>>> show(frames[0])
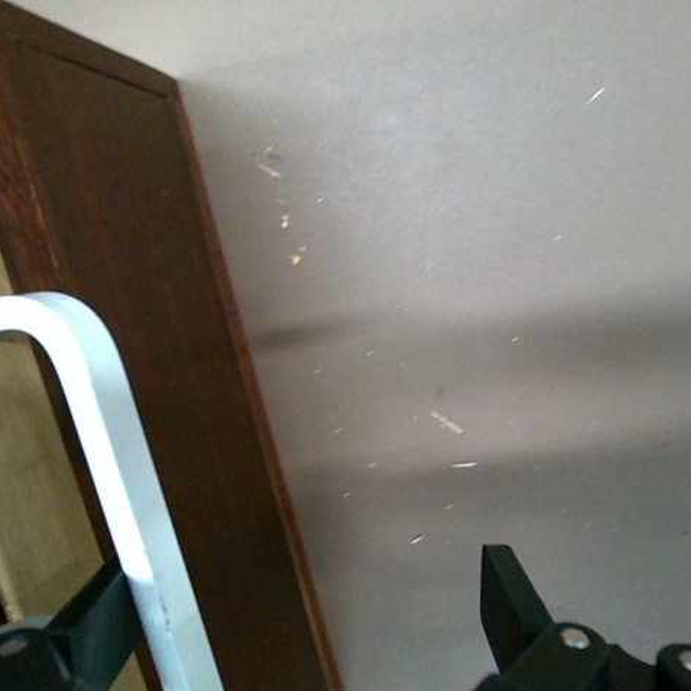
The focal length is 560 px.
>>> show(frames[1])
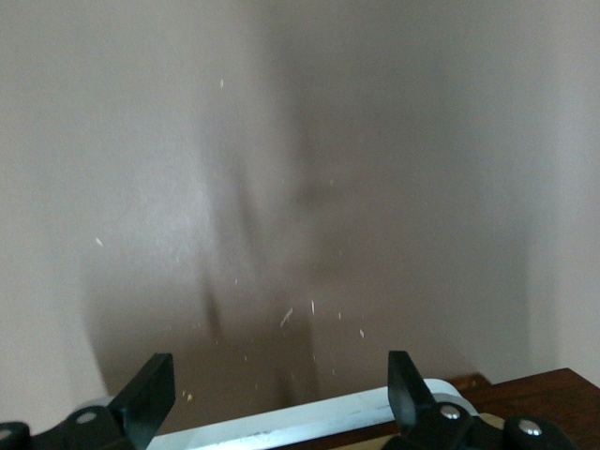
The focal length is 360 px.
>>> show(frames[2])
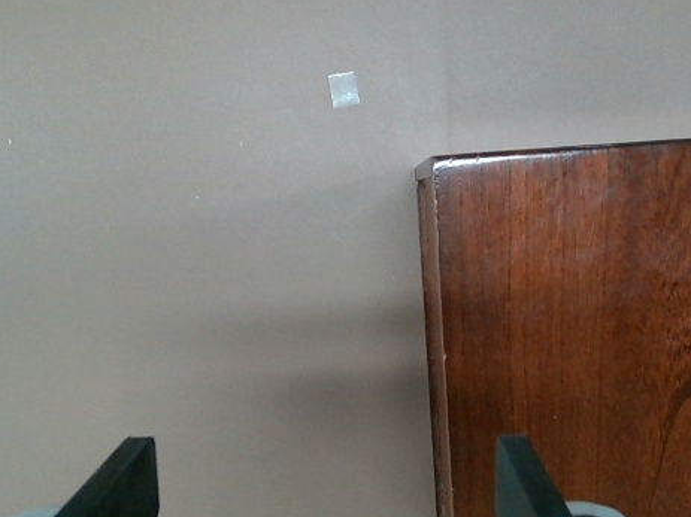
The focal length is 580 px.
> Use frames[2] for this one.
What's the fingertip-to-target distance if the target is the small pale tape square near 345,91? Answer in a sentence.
The small pale tape square near 345,91 lies roughly 40.5 centimetres from the fingertips.
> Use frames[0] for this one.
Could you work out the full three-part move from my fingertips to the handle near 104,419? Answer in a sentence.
Expressed in the hand's own frame, the displacement to the handle near 104,419 is 4.7 centimetres to the left, 5.0 centimetres up and 3.3 centimetres back.
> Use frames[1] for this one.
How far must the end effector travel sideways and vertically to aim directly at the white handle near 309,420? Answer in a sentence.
Aligning the claw with the white handle near 309,420 in the gripper's own frame takes 1.4 centimetres to the right and 4.3 centimetres down.
